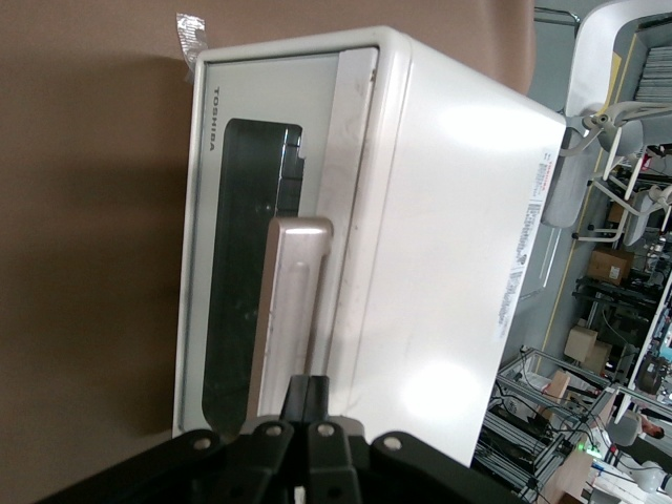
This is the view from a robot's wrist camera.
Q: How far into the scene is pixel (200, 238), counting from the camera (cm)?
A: 29.7 centimetres
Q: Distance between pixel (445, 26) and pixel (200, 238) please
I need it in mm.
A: 414 millimetres
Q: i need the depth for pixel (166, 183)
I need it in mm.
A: 314 millimetres
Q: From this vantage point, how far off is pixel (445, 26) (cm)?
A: 50.2 centimetres
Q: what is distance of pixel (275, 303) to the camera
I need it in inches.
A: 6.9 inches
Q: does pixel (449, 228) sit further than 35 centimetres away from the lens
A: No
